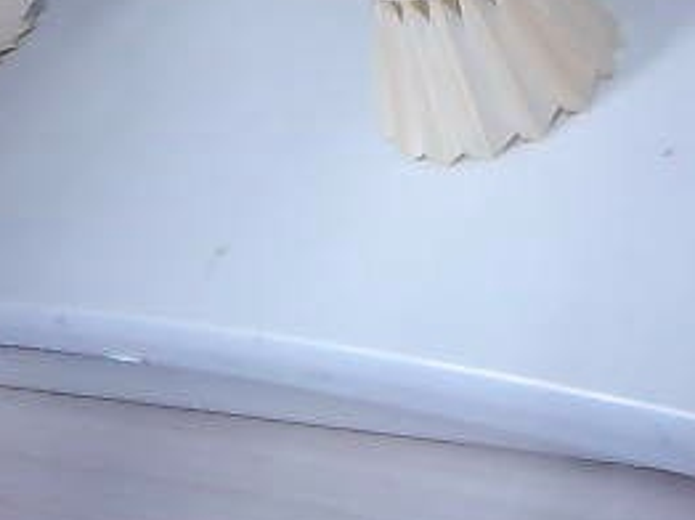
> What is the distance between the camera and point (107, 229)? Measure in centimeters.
approximately 33.1cm
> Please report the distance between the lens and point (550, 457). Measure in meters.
approximately 0.277m
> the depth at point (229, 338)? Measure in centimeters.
approximately 27.4cm
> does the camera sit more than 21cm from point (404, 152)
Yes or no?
yes
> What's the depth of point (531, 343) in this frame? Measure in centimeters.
approximately 22.8cm
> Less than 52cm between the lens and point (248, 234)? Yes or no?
yes
